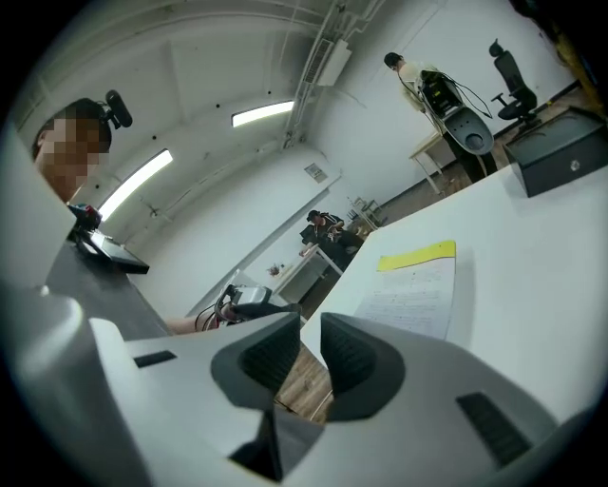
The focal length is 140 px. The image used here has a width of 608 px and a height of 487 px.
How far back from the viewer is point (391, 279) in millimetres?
283

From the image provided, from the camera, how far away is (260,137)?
8.865ft

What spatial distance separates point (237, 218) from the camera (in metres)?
2.664

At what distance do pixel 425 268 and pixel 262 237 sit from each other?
2.817 meters

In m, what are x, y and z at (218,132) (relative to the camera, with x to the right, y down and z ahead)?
(-1.603, -1.918, 1.890)

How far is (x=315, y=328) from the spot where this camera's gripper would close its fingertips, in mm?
399

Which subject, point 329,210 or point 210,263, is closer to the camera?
point 210,263

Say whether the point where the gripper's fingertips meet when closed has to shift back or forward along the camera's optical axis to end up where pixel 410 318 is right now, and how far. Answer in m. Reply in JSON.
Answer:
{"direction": "forward", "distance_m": 0.073}

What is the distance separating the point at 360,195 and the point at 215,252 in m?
3.915

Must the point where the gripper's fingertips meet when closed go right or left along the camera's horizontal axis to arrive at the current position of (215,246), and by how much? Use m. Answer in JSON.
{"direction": "left", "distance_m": 1.795}

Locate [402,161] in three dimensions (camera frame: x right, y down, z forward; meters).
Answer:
(1.974, -1.744, 2.533)

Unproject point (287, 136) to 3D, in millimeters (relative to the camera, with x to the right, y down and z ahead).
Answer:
(-540, -2465, 2875)

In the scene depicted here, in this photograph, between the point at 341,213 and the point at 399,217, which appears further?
the point at 341,213

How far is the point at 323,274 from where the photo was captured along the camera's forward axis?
3.111 m

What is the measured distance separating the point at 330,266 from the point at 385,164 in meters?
2.708

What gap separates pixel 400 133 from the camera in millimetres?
2167

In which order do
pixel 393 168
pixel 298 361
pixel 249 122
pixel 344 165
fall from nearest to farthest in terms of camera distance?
pixel 298 361
pixel 249 122
pixel 393 168
pixel 344 165

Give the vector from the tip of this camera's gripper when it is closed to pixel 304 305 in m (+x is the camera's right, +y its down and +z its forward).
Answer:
(-0.110, 1.177, 2.526)

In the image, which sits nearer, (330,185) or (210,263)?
(210,263)

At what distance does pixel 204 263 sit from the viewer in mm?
2290

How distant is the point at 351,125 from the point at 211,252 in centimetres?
401.3

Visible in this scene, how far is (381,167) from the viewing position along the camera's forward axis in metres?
2.967

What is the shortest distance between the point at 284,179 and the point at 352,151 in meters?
1.839

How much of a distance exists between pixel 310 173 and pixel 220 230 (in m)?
2.546

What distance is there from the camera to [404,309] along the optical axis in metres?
0.202

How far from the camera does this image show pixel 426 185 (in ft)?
7.762

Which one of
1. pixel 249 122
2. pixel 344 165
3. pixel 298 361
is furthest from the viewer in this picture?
pixel 344 165
